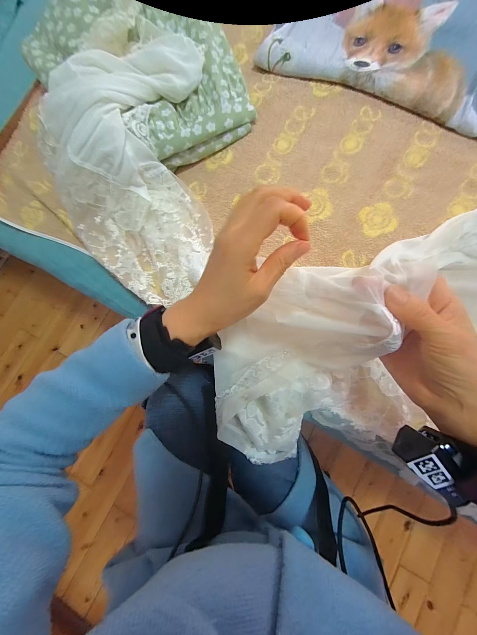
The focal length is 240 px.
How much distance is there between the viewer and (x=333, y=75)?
15.18 inches

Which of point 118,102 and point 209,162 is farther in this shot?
point 209,162

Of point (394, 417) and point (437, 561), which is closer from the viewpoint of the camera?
point (394, 417)

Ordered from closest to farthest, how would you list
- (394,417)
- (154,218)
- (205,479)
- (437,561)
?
1. (394,417)
2. (205,479)
3. (154,218)
4. (437,561)

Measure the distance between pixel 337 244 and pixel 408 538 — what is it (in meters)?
0.892

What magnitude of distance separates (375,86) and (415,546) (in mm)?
1109

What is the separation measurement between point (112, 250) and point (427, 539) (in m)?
1.096

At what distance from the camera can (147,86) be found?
34.1 centimetres

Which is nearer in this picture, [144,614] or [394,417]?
[144,614]

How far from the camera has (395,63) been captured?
375 millimetres

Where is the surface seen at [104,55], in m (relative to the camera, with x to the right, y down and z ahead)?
(-0.184, -0.361, 0.327)

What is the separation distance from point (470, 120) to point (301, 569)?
577 millimetres

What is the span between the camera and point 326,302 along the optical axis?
0.700 feet

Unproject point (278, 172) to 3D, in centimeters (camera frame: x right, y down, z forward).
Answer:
(6.3, -22.8, 37.4)

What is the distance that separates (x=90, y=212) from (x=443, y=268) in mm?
526

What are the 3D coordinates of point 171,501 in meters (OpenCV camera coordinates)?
(-0.097, 0.264, 0.342)

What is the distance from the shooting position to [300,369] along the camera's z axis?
29.9 centimetres

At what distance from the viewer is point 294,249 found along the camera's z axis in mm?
189

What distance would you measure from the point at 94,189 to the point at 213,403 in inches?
14.66

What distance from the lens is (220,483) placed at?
14.38 inches

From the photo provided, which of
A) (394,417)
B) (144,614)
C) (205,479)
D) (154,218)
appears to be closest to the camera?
(144,614)

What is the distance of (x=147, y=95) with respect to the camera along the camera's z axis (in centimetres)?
34.4

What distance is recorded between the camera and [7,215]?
0.455 m
